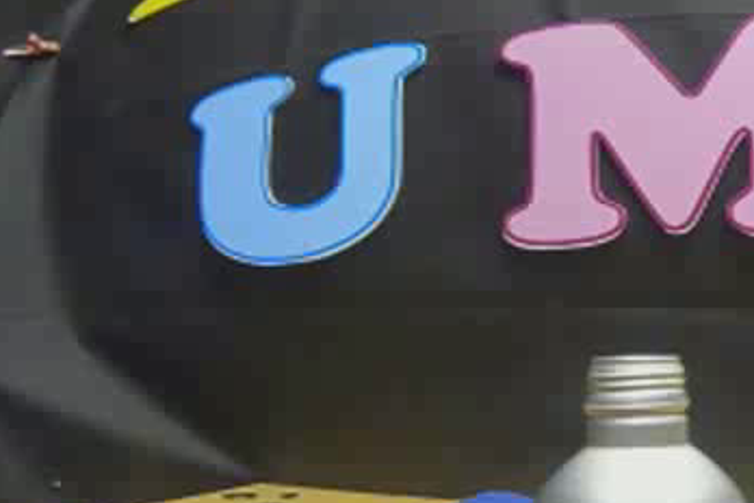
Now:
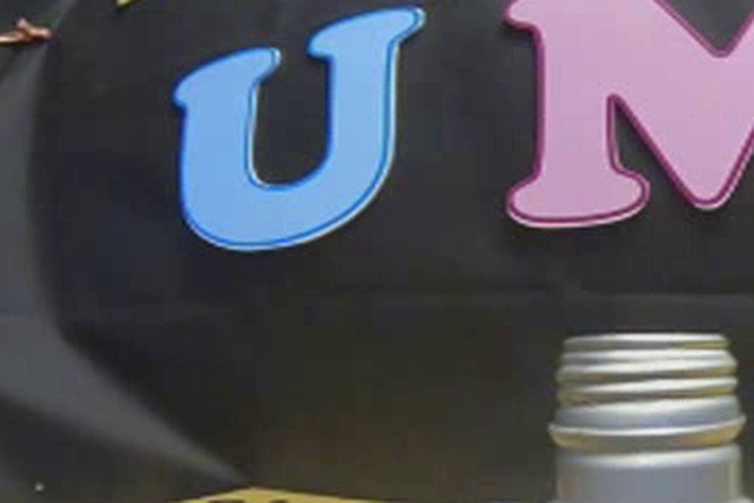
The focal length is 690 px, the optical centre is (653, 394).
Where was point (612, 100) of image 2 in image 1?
[595, 136]
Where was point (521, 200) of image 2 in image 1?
[514, 225]
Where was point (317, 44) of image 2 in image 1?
[327, 75]
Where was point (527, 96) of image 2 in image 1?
[520, 130]
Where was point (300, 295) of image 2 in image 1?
[310, 305]
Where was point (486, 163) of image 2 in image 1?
[483, 189]
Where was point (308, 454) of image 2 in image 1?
[314, 451]
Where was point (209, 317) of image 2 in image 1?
[224, 324]
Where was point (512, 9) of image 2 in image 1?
[506, 48]
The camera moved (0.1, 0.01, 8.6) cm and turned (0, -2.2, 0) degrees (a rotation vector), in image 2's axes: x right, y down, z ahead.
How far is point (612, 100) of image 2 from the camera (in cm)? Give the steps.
In image 1: (595, 136)
Lens distortion: too large to triangulate
Depth ≈ 54.4 cm
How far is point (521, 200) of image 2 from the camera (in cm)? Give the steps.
In image 1: (514, 225)
Lens distortion: too large to triangulate
Depth ≈ 57.5 cm
